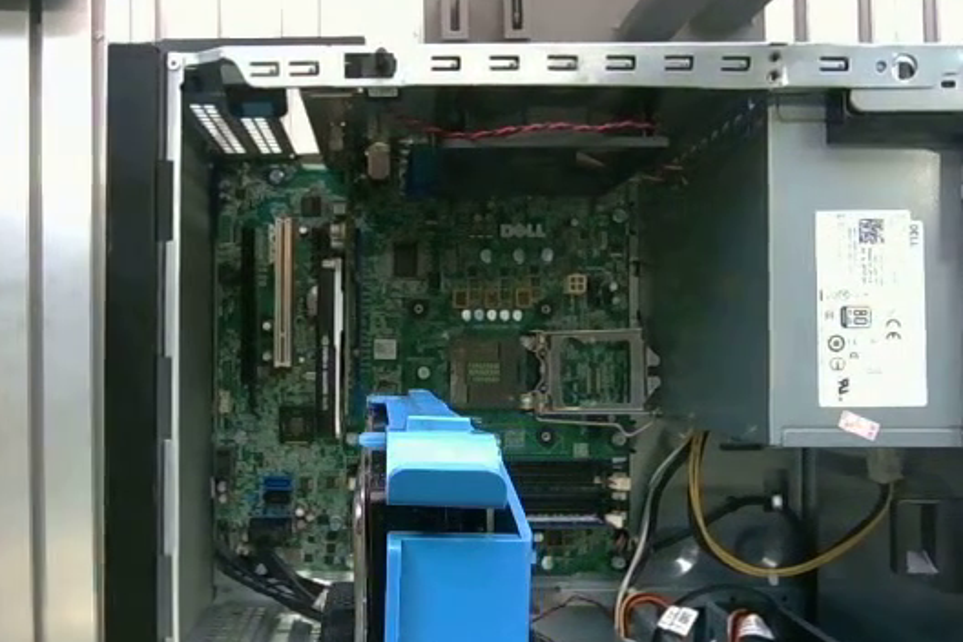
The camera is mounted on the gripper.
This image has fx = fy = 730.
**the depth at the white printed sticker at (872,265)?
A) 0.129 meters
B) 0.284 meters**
B

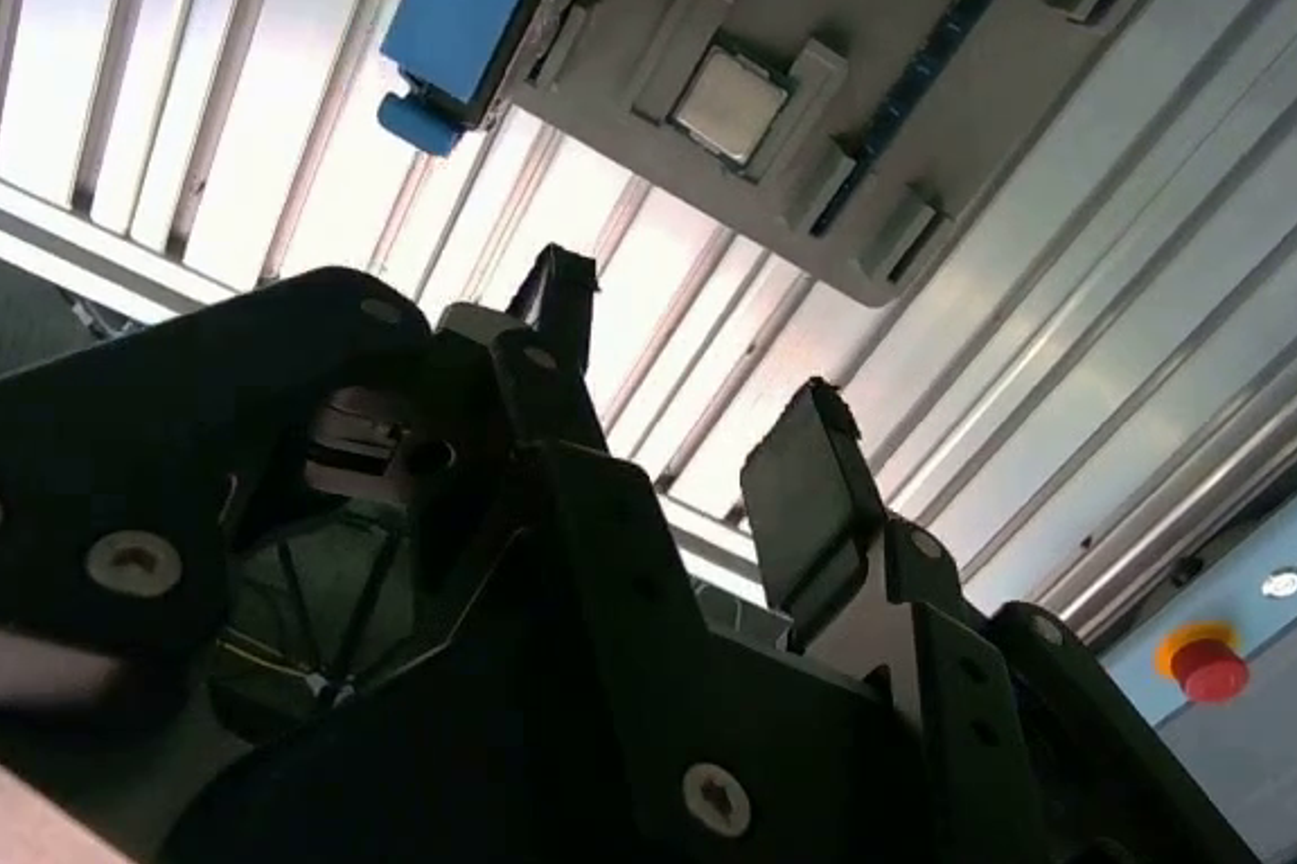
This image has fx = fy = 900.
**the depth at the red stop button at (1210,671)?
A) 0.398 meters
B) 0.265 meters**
A

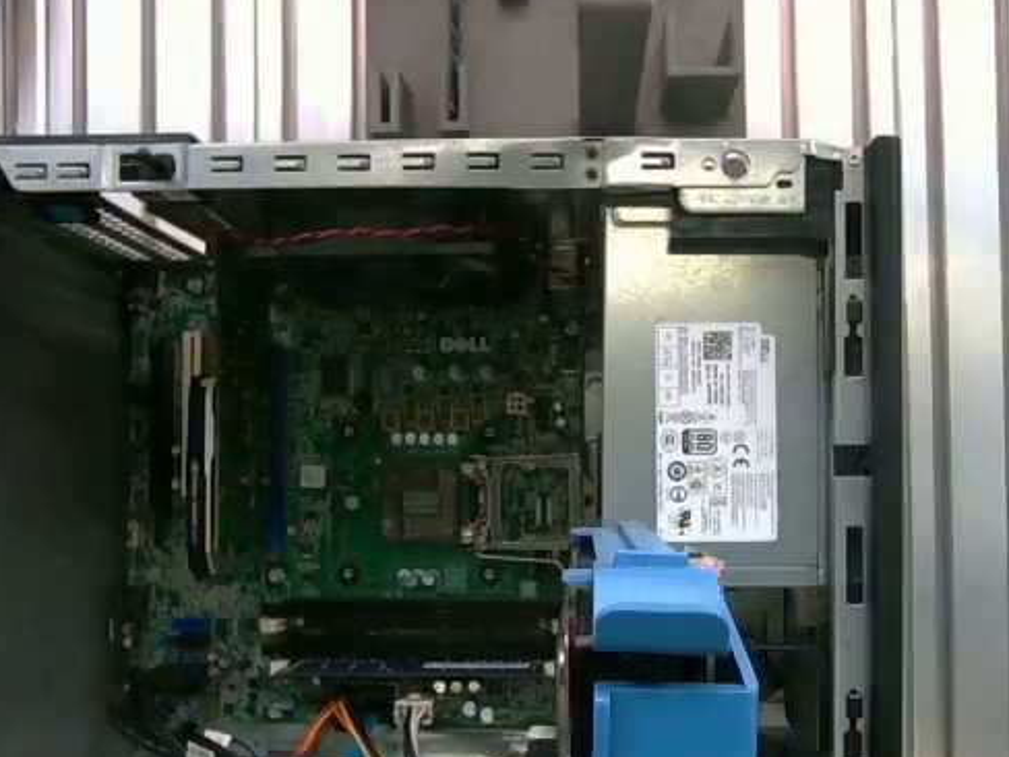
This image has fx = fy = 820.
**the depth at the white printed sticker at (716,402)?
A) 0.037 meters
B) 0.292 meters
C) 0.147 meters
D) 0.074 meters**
B

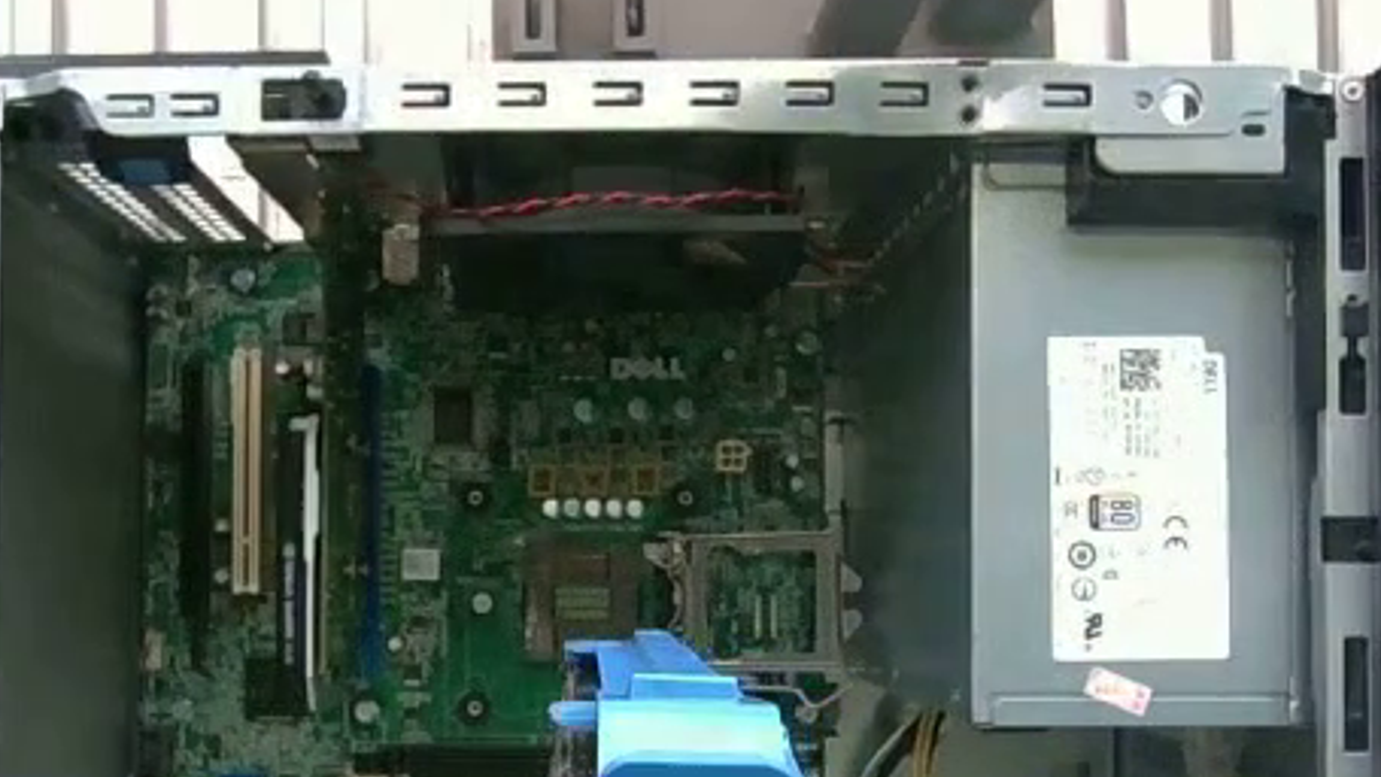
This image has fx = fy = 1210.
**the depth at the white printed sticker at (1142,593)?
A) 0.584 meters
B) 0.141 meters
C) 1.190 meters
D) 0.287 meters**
D

